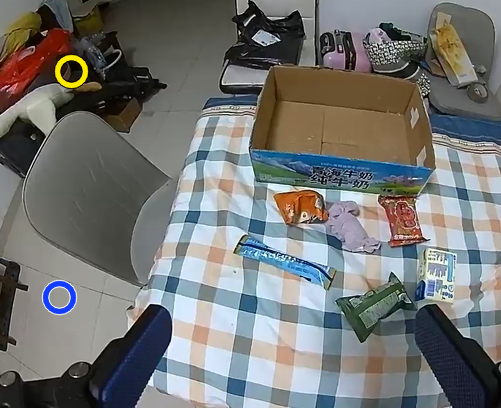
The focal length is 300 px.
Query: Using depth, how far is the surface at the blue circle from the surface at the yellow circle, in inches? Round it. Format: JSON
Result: {"result_in": 58}
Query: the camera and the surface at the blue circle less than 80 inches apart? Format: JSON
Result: {"result": true}
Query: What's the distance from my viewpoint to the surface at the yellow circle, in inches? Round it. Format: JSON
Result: {"result_in": 66}
